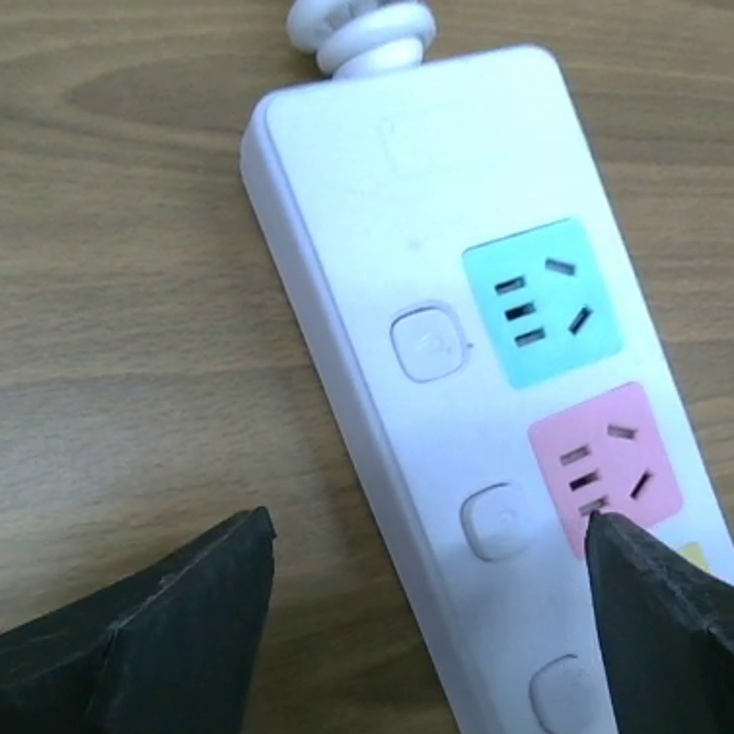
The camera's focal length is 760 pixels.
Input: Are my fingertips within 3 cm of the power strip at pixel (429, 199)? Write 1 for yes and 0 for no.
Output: 0
